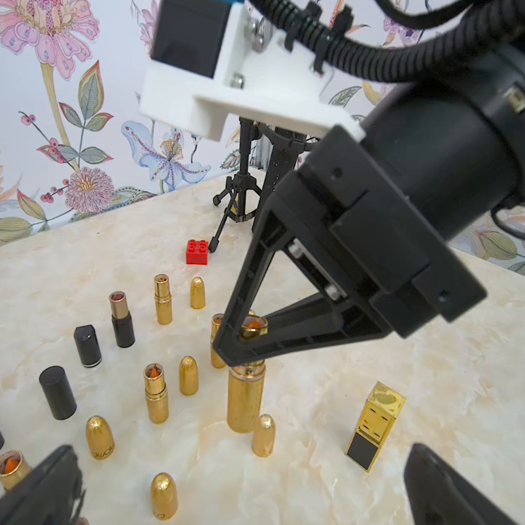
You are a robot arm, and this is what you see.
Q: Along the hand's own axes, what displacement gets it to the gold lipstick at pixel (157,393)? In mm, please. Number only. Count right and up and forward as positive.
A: (-75, -128, 153)
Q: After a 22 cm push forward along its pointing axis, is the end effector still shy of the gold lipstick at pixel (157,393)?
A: No
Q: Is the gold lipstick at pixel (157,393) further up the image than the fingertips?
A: Yes
